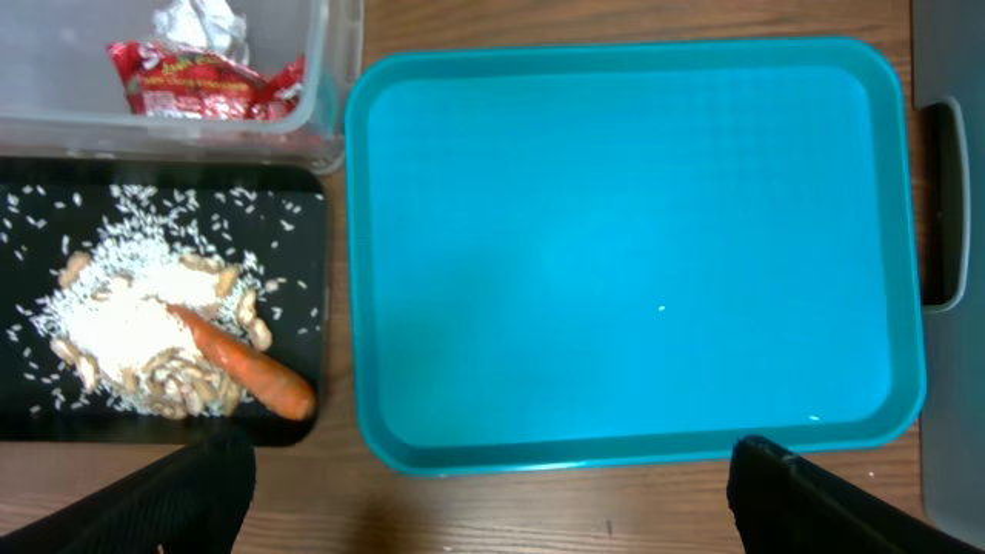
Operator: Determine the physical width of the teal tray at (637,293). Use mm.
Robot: 414
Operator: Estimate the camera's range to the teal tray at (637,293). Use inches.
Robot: 14.6
